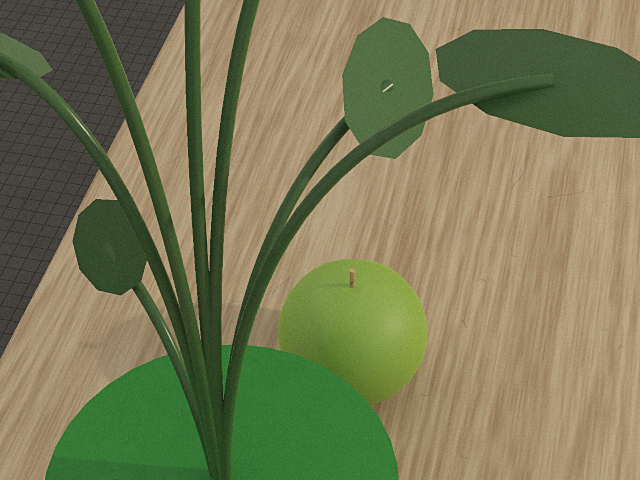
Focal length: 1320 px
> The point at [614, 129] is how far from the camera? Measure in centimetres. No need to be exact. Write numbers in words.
Thirty-three centimetres.
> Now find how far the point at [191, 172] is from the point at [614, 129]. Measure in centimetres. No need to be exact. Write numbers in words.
Eleven centimetres.
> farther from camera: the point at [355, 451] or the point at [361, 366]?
The point at [361, 366].
